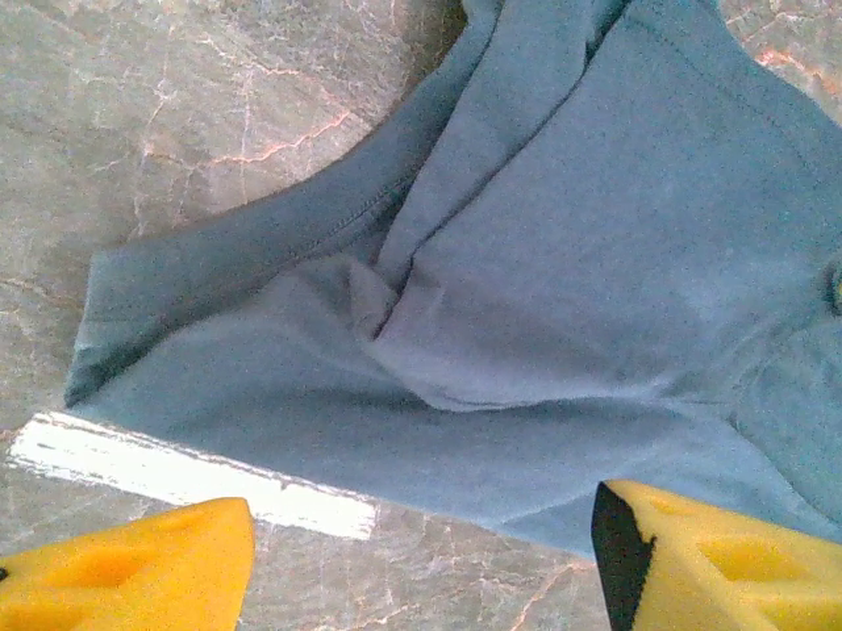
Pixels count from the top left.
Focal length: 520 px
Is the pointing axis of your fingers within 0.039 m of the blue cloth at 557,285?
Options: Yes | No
No
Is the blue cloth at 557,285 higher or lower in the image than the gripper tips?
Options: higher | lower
higher
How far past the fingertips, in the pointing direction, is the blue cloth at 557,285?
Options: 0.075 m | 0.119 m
0.119 m
